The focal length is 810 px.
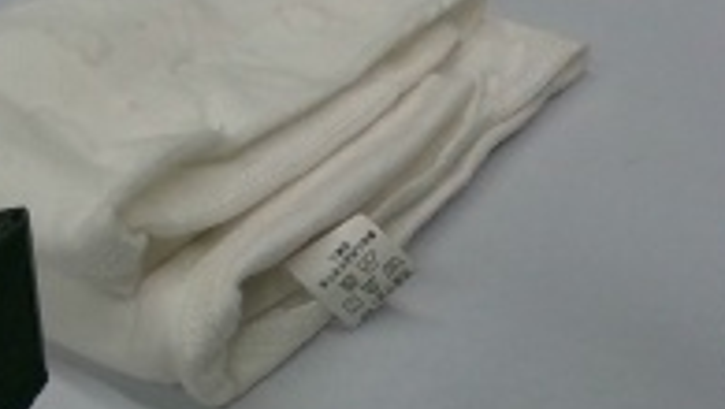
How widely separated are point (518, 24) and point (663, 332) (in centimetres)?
12.2

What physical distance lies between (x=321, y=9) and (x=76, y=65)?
77 millimetres

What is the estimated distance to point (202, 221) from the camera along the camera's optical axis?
6.64 inches

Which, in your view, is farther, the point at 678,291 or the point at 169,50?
the point at 169,50

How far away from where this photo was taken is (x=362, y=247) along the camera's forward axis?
6.93 inches

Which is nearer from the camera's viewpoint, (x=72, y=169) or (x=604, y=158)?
(x=72, y=169)

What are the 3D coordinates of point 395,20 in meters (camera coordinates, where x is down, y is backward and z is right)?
(-0.052, -0.230, 0.009)

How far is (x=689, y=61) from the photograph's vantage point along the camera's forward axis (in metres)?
0.245

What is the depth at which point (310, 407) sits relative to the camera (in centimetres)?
16.3

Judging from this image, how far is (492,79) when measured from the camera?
23.7cm

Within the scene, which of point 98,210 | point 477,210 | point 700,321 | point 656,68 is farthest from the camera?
point 656,68

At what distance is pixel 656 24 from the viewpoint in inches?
10.22

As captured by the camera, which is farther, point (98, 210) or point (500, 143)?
point (500, 143)

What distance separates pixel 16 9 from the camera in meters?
0.212

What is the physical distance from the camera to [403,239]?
7.60 inches

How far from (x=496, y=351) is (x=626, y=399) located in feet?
0.088

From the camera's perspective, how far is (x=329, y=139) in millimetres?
193

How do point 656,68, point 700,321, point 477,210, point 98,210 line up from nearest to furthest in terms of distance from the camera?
point 98,210 → point 700,321 → point 477,210 → point 656,68

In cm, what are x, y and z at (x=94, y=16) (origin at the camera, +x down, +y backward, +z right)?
(-5.1, -21.2, -7.2)

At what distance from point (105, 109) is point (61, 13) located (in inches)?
1.51

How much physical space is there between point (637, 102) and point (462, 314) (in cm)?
9.2

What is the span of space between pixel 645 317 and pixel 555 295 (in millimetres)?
19

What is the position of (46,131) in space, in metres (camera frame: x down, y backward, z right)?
(-0.017, -0.180, -0.072)
